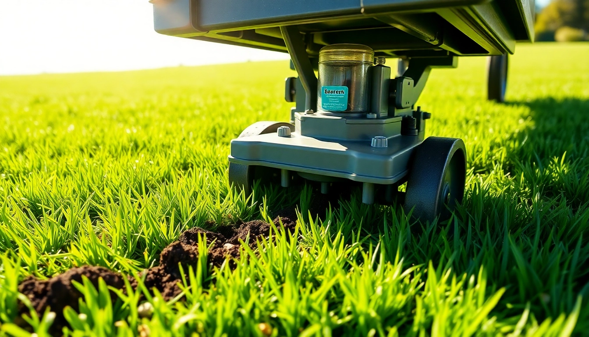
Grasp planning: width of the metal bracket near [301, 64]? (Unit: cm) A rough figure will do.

3 cm

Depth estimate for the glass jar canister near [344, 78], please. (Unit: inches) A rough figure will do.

31 in

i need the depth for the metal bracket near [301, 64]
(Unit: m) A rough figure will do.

0.85 m

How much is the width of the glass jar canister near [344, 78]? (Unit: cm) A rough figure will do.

8 cm

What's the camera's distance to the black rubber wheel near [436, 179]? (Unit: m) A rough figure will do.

0.72 m

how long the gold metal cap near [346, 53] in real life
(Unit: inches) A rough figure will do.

3 in

